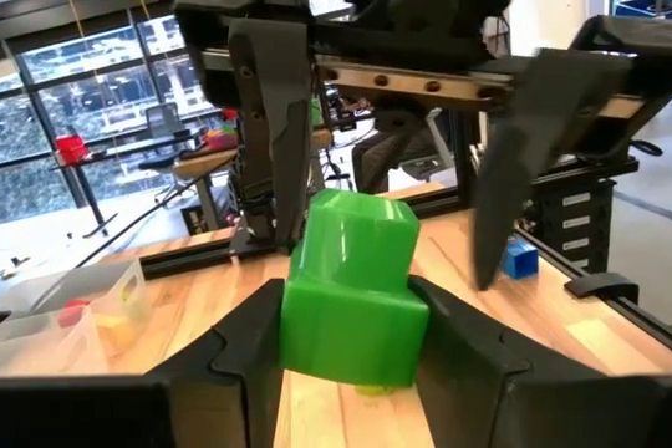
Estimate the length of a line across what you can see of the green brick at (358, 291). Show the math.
Actual size ≈ 4.1 cm
Endpoints: (338, 381), (381, 196)
Size in the image = sqrt((381 - 338)^2 + (381 - 196)^2) = 190 px
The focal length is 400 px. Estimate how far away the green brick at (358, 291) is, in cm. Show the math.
Depth = focal length * actual size / size in the image = 400 * 4.1 / 190 = 8.6 cm
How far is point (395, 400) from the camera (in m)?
0.34
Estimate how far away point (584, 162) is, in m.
0.69
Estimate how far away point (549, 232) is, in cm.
69.2
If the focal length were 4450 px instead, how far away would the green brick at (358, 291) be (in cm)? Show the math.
Depth = focal length * actual size / size in the image = 4450 * 4.1 / 190 = 96.0 cm
